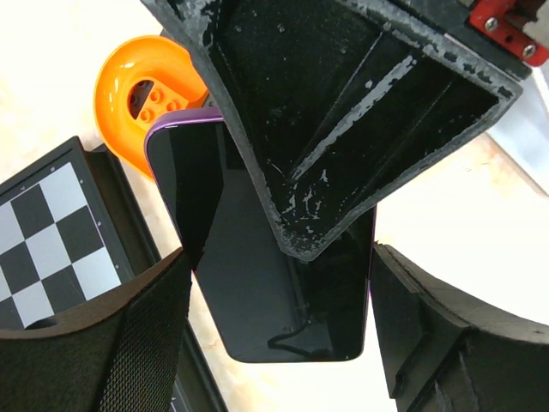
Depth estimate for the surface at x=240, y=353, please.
Approximately 15.4 centimeters.
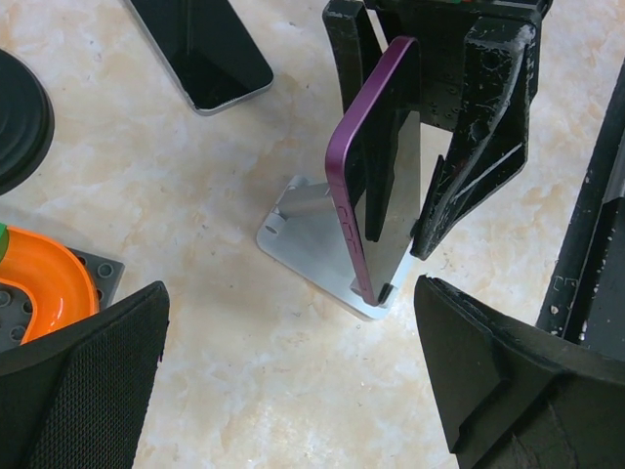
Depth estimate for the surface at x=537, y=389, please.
Approximately 7.9 centimeters.
